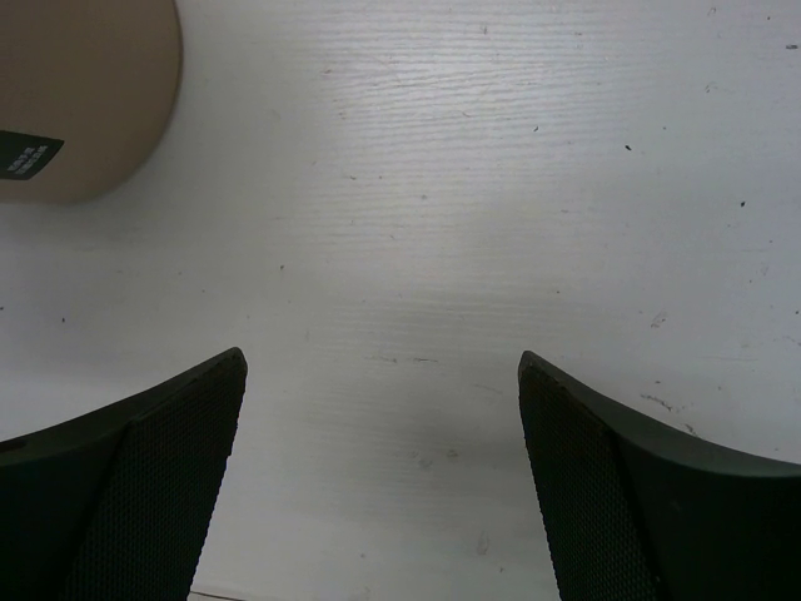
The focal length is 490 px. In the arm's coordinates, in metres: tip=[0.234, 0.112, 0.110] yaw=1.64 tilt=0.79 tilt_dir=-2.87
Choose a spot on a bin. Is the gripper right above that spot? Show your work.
Bin: at (75, 100)
Going straight down, the gripper lands at: (428, 318)
Gap right in the image ≈ -0.133 m
Gap up in the image ≈ 0.093 m
Image right, in the arm's axes = (cos(yaw), sin(yaw)) = (cos(1.64), sin(1.64)) = (-0.069, 0.998)
Image up, in the arm's axes = (-sin(yaw), cos(yaw)) = (-0.998, -0.069)
Move = gap right × image right + gap up × image up = -0.133 × (-0.069, 0.998) + 0.093 × (-0.998, -0.069) = (-0.084, -0.139) m
Target = tip + move = (0.234, 0.112) + (-0.084, -0.139) = (0.150, -0.027) m
Distance to move = √((-0.084)² + (-0.139)²) = 0.162 m
Lined up (within 0.02 m)? 0.162 ≥ 0.02, so no
